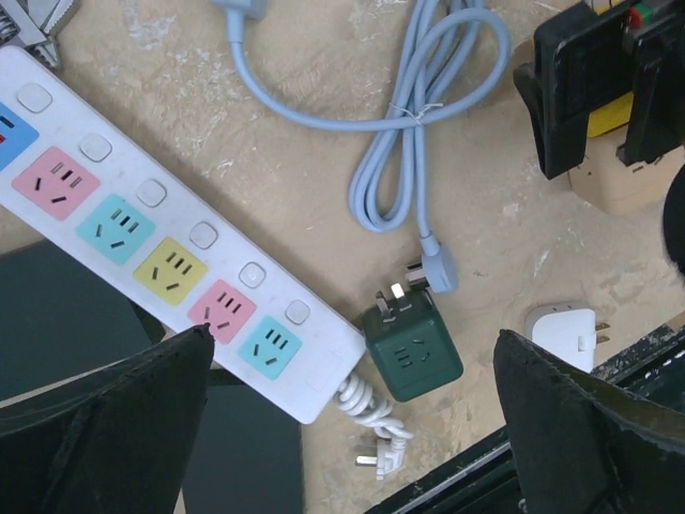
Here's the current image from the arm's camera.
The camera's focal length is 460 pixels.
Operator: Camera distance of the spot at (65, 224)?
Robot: about 29.2 cm
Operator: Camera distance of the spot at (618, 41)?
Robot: about 17.8 cm
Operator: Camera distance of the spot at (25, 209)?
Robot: about 28.6 cm
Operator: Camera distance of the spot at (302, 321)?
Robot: about 33.5 cm
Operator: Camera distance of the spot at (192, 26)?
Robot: about 30.8 cm
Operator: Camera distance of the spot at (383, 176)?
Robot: about 33.8 cm
